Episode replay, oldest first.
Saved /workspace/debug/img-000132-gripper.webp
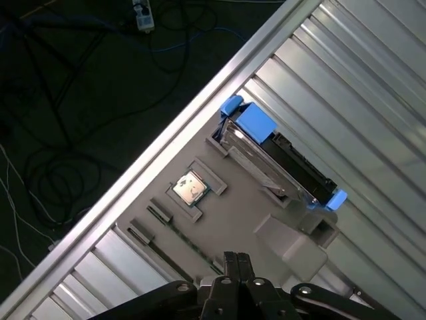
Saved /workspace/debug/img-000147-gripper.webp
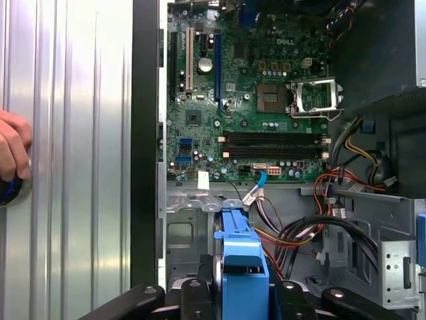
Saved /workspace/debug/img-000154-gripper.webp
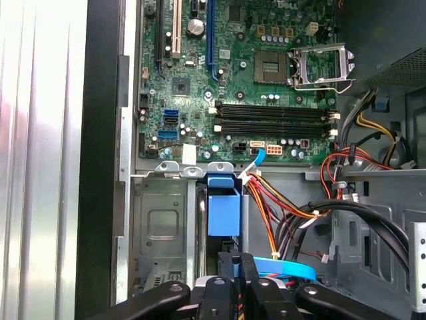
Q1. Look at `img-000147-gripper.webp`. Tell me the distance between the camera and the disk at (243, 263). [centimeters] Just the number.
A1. 12.2

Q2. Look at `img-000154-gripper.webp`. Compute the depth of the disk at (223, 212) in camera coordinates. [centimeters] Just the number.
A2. 17.5

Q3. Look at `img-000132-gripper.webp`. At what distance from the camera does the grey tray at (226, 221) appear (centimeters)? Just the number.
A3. 34.2

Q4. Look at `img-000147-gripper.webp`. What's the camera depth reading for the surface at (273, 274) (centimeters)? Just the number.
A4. 13.0

